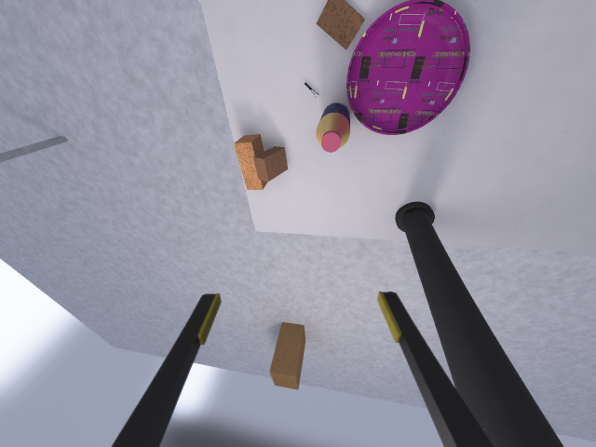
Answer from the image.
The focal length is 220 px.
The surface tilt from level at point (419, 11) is 30°.
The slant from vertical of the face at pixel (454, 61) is 63°.
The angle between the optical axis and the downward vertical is 39°.
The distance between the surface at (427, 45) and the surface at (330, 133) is 24cm.
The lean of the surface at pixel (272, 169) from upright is 25°.
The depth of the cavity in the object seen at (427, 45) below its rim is 2cm.
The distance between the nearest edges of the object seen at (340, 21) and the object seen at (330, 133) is 8cm.
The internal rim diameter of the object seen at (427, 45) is 19cm.
